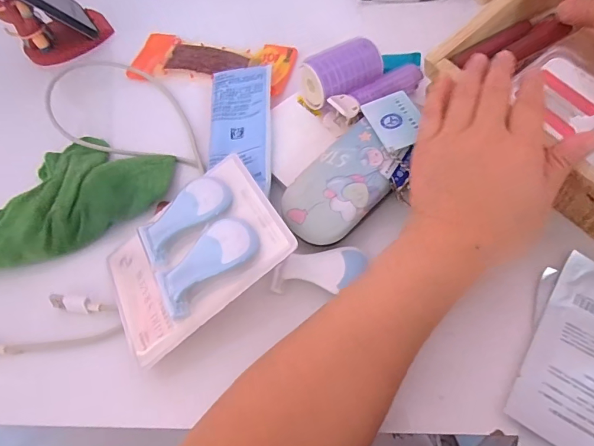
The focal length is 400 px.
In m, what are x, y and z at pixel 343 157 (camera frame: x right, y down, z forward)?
(0.037, -0.052, 0.314)

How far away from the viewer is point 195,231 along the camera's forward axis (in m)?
0.295

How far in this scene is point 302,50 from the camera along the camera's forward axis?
1.607 ft

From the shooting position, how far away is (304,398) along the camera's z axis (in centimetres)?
21.6

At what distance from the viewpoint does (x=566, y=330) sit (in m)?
0.259

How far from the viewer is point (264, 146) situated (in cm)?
34.4

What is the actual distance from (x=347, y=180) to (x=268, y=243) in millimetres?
80

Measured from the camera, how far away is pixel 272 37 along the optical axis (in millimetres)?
495

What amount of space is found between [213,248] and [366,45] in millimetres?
223

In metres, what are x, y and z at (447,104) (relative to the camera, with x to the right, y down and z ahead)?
(0.104, -0.082, 0.273)

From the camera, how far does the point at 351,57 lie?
0.345 meters

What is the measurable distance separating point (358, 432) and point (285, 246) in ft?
0.390

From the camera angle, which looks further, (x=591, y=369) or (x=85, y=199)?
(x=85, y=199)

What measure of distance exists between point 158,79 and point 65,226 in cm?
18.0

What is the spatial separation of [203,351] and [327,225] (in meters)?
0.141

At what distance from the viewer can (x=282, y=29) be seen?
494mm

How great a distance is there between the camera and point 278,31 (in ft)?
1.625

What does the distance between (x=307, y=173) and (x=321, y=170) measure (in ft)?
0.038

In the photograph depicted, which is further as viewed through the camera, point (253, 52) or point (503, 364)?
point (253, 52)

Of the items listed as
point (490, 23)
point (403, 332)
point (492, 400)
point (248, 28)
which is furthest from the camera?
point (248, 28)

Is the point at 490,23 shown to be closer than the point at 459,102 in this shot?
No

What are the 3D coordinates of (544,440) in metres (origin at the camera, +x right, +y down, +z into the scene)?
(0.152, 0.133, 0.237)

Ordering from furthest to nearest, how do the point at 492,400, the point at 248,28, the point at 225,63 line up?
the point at 248,28 → the point at 225,63 → the point at 492,400
